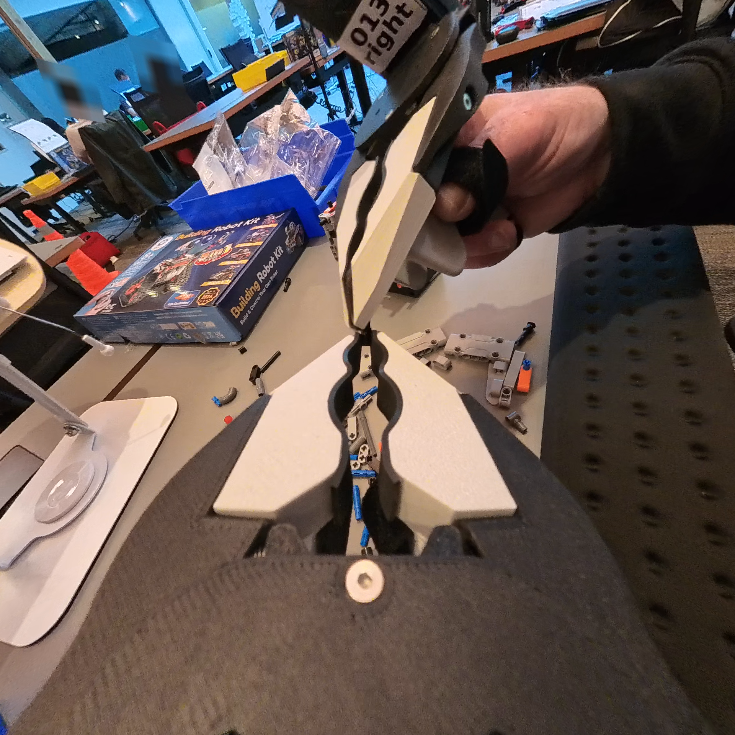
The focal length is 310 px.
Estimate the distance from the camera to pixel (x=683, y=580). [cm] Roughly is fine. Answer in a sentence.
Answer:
Pixel (x=683, y=580) is at a depth of 14 centimetres.
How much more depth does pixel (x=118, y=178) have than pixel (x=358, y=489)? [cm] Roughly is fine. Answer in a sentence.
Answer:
The depth gap between pixel (x=358, y=489) and the farther pixel (x=118, y=178) is 259 centimetres.
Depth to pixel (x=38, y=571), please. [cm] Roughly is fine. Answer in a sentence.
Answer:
Pixel (x=38, y=571) sits 27 centimetres from the camera.
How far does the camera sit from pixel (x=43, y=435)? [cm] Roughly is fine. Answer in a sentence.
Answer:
The image puts pixel (x=43, y=435) at a depth of 41 centimetres.
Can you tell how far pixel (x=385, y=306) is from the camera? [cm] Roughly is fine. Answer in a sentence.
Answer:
The image puts pixel (x=385, y=306) at a depth of 36 centimetres.
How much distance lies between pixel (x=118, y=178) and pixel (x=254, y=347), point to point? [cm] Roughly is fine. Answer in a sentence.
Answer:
Pixel (x=254, y=347) lies at a distance from pixel (x=118, y=178) of about 366 centimetres.
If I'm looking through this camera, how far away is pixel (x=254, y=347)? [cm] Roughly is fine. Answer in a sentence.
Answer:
In camera coordinates, pixel (x=254, y=347) has a depth of 39 centimetres.
